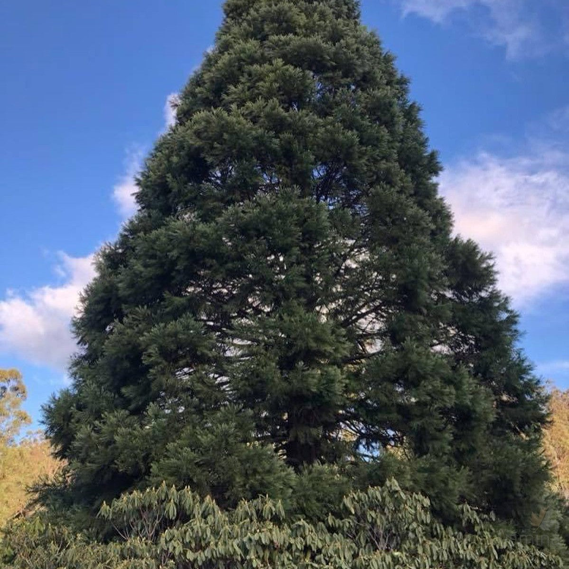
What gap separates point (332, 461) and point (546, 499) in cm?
288

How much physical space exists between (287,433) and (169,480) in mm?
2055

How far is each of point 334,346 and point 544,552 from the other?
11.5 feet

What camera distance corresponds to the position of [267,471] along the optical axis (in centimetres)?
586

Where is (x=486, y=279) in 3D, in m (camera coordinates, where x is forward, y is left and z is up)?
(8.94, -3.48, 0.08)

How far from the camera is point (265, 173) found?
8.49 meters

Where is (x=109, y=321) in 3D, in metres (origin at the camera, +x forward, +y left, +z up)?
(9.17, 3.10, -0.65)

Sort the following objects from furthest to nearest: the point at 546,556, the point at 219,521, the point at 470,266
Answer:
the point at 470,266, the point at 546,556, the point at 219,521

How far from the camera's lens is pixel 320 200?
349 inches

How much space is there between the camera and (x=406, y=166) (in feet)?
31.8

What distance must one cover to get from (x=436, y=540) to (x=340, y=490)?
1.14m

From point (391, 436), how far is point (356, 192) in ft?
13.4

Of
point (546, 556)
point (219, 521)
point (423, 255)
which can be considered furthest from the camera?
point (423, 255)

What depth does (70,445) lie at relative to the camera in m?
7.82

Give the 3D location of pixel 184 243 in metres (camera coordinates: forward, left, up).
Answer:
(7.50, 1.45, 0.59)

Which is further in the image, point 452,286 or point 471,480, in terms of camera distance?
point 452,286

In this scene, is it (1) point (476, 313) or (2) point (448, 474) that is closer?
(2) point (448, 474)

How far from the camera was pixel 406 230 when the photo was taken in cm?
828

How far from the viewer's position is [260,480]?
19.0 feet

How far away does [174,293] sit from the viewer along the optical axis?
803 centimetres

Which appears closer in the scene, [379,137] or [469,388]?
[469,388]

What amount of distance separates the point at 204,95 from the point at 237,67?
2.62 ft

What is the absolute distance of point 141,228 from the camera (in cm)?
917
